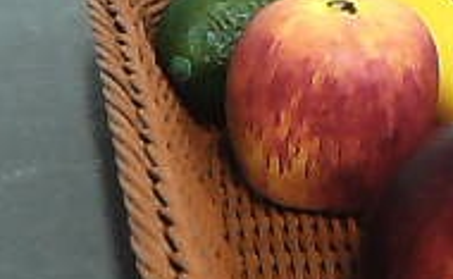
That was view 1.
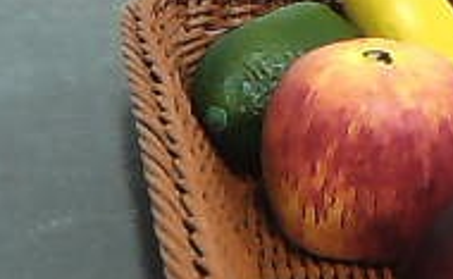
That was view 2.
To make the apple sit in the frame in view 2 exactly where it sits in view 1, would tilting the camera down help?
Yes

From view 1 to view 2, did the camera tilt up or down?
Up

